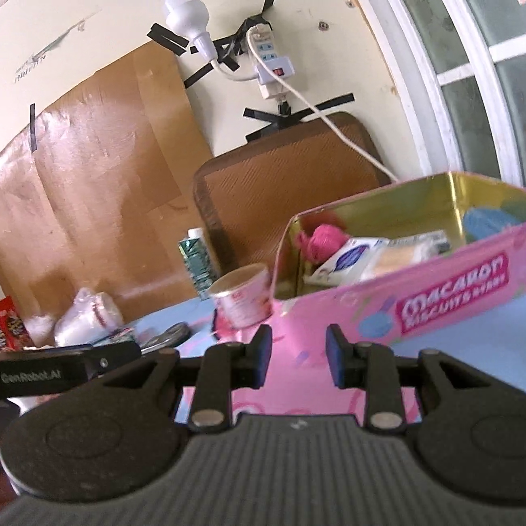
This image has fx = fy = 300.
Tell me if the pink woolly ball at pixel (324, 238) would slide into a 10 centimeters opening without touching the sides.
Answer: yes
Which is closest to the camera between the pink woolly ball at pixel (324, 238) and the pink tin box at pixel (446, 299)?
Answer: the pink tin box
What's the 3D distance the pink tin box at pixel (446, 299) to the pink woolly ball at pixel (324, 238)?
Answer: About 22.6 centimeters.
